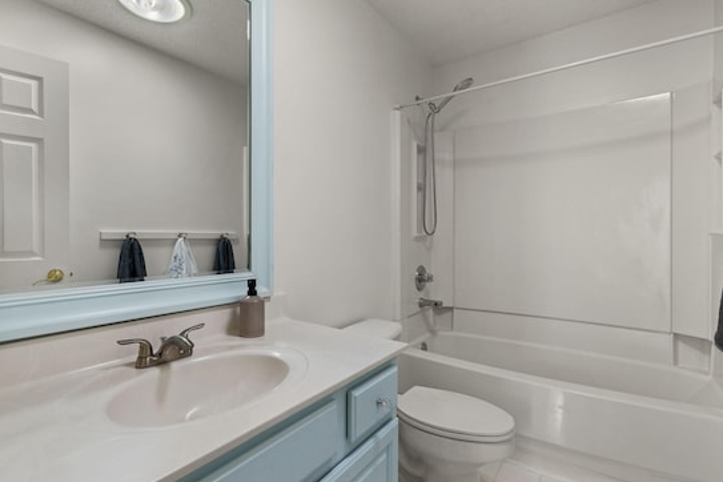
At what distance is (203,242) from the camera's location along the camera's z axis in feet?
3.54

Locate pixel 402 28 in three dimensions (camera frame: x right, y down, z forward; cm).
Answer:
(24, -128, 216)

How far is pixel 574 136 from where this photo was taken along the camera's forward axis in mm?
2222

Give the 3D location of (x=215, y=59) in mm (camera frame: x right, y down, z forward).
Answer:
(-486, -597, 1125)

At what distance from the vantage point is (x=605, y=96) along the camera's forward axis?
218 cm

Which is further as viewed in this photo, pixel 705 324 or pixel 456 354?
pixel 456 354

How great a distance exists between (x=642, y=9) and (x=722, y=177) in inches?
42.6

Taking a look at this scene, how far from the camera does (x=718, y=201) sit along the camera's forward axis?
1.79 m

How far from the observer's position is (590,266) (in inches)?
85.8

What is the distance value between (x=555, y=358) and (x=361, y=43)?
85.1 inches

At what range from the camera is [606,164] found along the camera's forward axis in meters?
2.15

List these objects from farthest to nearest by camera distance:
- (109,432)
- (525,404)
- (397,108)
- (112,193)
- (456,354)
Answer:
(456,354) → (397,108) → (525,404) → (112,193) → (109,432)

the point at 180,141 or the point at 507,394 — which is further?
the point at 507,394

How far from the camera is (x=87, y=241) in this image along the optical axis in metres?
0.81

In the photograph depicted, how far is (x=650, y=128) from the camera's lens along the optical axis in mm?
2034

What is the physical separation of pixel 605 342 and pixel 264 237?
206cm

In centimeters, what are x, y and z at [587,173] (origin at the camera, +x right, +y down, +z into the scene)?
(134, -40, 220)

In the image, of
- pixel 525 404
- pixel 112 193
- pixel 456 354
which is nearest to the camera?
pixel 112 193

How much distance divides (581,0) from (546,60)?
1.18ft

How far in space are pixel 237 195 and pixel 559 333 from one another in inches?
82.5

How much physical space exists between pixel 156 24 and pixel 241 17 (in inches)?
12.3

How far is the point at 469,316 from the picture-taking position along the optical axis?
2519 mm

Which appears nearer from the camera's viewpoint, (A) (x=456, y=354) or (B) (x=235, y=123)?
(B) (x=235, y=123)
